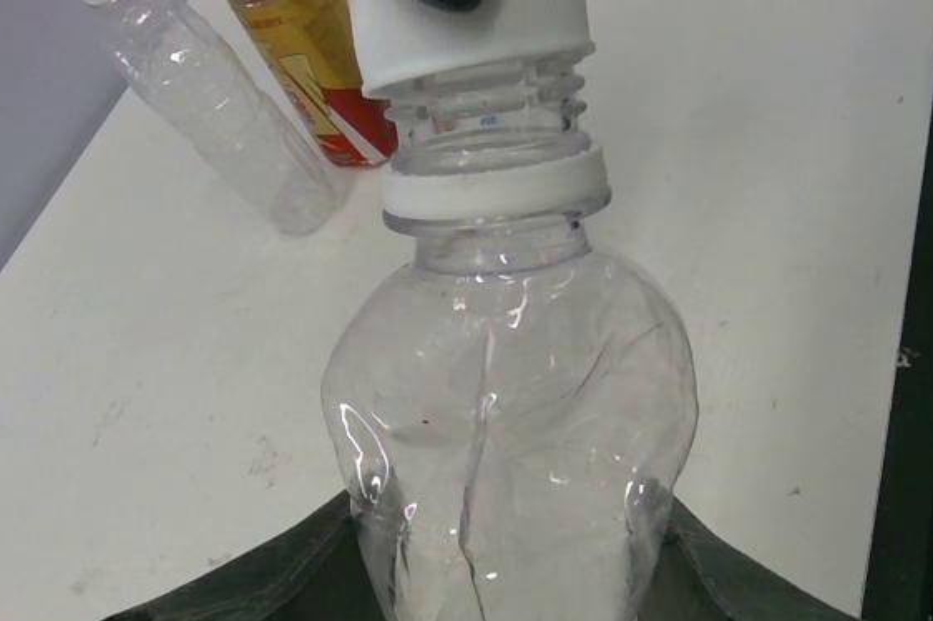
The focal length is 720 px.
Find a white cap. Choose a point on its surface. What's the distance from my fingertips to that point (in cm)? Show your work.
Where the fingertips would meet: at (515, 489), depth ≈ 14.9 cm
White cap: at (419, 40), depth ≈ 7.9 cm
Ahead = object depth - fingertip depth = 7.9 - 14.9 = -7.0 cm
Right of the fingertips ≈ -0.8 cm
Down from the fingertips ≈ -5.8 cm
Total distance = sqrt(ahead^2 + right^2 + down^2) = sqrt((-7.0)^2 + (-0.8)^2 + (-5.8)^2) = 9.1 cm
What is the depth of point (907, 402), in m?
0.368
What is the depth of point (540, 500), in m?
0.099
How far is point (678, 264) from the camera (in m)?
0.438
